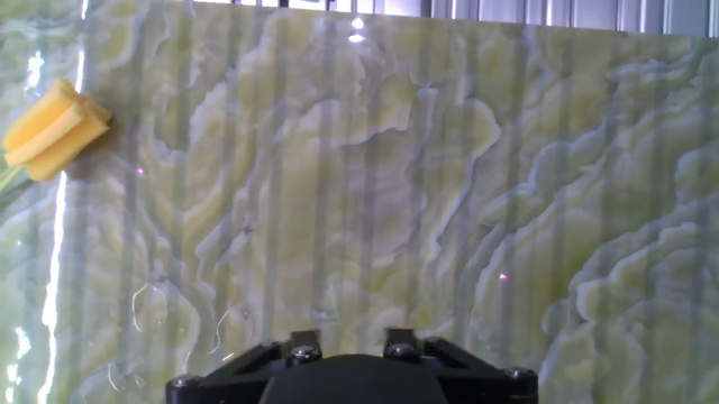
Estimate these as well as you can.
The distance between the lens and the point at 309,27 is 42.7 cm.
Measured from the camera, the point at 485,55 is 42.6 cm away.
In this image, the depth of the point at 163,384 is roughly 42.8 cm.
The distance between the lens and the point at 322,223 is 42.7 cm.
Measured from the camera, the point at 8,126 is 42.6 cm away.
